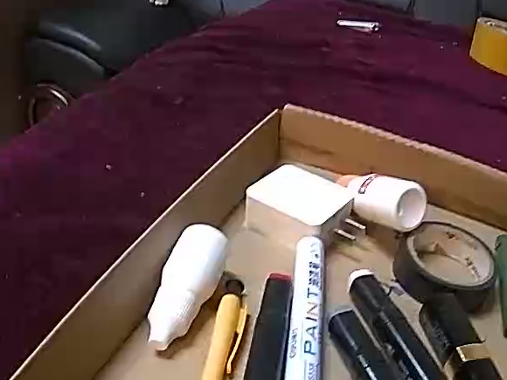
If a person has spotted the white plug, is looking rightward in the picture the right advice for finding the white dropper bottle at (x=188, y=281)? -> no
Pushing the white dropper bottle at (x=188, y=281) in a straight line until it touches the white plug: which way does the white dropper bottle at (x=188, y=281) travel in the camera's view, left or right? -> right
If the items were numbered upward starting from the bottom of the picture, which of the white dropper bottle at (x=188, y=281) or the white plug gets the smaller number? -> the white dropper bottle
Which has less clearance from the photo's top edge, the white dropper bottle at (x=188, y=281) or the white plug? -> the white plug
